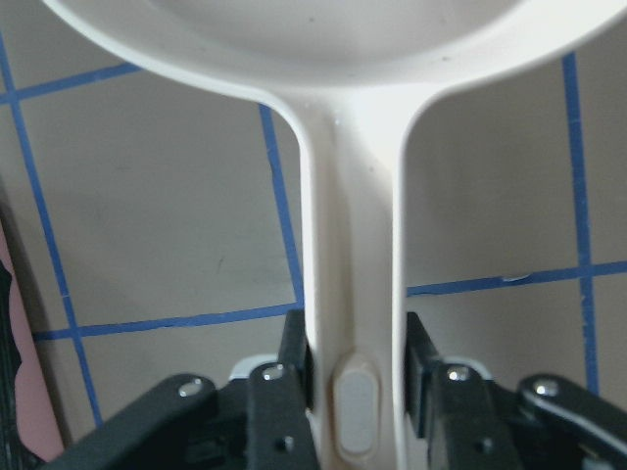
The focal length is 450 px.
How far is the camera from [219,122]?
381mm

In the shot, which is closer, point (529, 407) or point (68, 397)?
point (529, 407)

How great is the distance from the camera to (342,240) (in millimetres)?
138

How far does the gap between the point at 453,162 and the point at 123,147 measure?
11.04 inches

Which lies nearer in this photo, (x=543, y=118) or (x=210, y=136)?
(x=543, y=118)

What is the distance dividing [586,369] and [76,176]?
1.534ft

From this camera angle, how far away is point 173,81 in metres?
0.380

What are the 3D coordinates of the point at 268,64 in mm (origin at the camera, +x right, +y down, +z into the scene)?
(-18, -62, 166)

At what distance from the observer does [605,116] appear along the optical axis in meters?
0.337

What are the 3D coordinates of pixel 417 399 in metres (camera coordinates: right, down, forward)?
(0.027, 0.044, 0.121)

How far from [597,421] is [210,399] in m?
0.080

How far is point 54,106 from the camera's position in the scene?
15.82 inches

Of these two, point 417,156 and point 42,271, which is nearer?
point 417,156

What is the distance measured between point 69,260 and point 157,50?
0.342 metres

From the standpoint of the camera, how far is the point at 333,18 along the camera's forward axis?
0.176m

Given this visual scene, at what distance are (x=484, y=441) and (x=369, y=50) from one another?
0.461 feet

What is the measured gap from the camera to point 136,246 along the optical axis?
0.412m

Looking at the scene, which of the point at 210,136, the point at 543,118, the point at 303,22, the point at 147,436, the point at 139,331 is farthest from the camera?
the point at 139,331

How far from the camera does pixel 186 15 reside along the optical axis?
169 millimetres

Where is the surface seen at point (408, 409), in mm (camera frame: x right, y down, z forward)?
(26, 52, 133)

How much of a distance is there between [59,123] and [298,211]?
0.753ft

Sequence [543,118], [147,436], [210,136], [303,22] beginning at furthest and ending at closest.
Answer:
[210,136], [543,118], [303,22], [147,436]

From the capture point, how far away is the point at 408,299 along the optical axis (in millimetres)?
380
